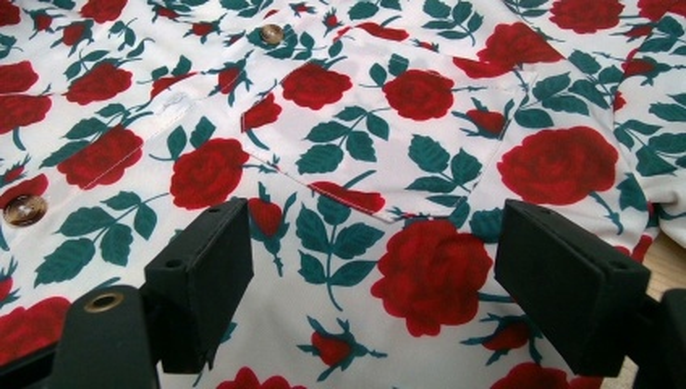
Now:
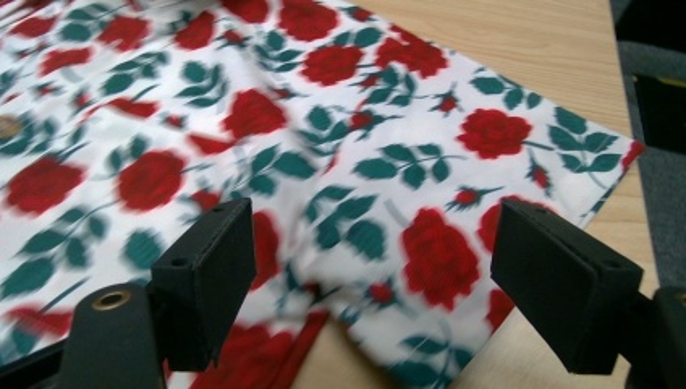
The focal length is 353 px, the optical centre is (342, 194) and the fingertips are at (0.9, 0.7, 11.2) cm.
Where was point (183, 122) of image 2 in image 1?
[438, 49]
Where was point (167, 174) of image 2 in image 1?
[435, 91]
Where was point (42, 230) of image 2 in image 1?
[326, 121]
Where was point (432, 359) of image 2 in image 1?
out of view
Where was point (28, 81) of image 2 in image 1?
[285, 1]
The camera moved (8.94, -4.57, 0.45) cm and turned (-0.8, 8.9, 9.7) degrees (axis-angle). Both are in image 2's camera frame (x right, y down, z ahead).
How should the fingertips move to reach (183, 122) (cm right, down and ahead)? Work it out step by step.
Same point in image 1: (438, 49)
Lens distortion: small
Without the rotation = (438, 49) rotated by (0.8, -8.9, -9.7) degrees = (356, 37)
Parallax in x = 356 − 183 = 173 px
Pixels from centre = 356 − 342 = 14 px
Depth = (focal length × move right − pixels from centre × move ahead) ÷ parallax = (353 × 8.94 − 14 × 0.45) ÷ 173 = (3155.82 − 6.3) ÷ 173 = 3149.52 ÷ 173 = 18.2 cm
Right of the camera = (x − centre x) × depth ÷ focal length = (183 − 342) × 18.2 ÷ 353 = -8.2 cm
Down from the camera = (y − centre y) × depth ÷ focal length = (122 − 194) × 18.2 ÷ 353 = -3.7 cm
From the fingertips = (right, down, depth) − fingertips = (-8.2, -3.7, 18.2) − (0.9, 0.7, 11.2) = (-9.1, -4.4, 7.0) cm
Between the fingers? no
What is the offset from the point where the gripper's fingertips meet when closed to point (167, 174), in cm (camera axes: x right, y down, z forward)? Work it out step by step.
Same point in image 1: (435, 91)
Lens distortion: small
Without the rotation = (435, 91) rotated by (0.8, -8.9, -9.7) degrees = (360, 79)
Parallax in x = 360 − 167 = 193 px
Pixels from centre = 360 − 342 = 18 px
Depth = (focal length × move right − pixels from centre × move ahead) ÷ parallax = (353 × 8.94 − 18 × 0.45) ÷ 193 = (3155.82 − 8.1) ÷ 193 = 3147.72 ÷ 193 = 16.3 cm
Right of the camera = (x − centre x) × depth ÷ focal length = (167 − 342) × 16.3 ÷ 353 = -8.1 cm
Down from the camera = (y − centre y) × depth ÷ focal length = (174 − 194) × 16.3 ÷ 353 = -0.9 cm
From the fingertips = (right, down, depth) − fingertips = (-8.1, -0.9, 16.3) − (0.9, 0.7, 11.2) = (-9.0, -1.6, 5.1) cm
Between the fingers? no
